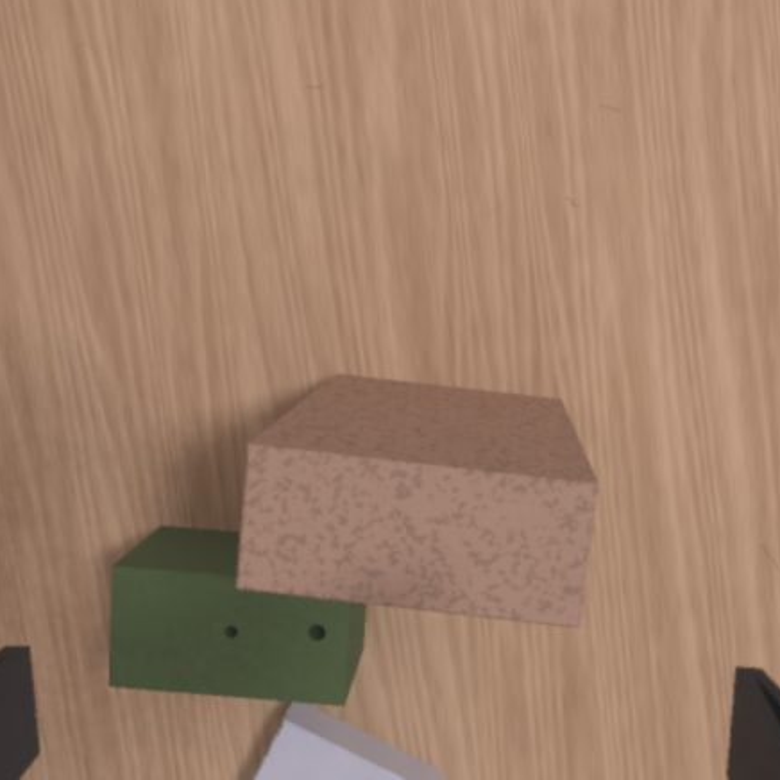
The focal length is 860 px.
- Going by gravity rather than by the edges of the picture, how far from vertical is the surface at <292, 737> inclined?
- 88 deg
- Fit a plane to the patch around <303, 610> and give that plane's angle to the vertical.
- 90 deg
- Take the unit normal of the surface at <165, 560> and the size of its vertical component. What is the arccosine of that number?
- 90 deg
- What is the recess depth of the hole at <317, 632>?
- 0.007 m
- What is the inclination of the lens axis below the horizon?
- 78 deg
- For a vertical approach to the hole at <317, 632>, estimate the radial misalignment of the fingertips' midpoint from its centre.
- 0.081 m
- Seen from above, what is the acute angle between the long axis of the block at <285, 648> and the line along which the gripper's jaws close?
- 3 deg
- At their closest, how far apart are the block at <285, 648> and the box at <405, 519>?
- 0.027 m
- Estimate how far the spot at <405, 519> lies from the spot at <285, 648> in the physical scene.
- 0.112 m
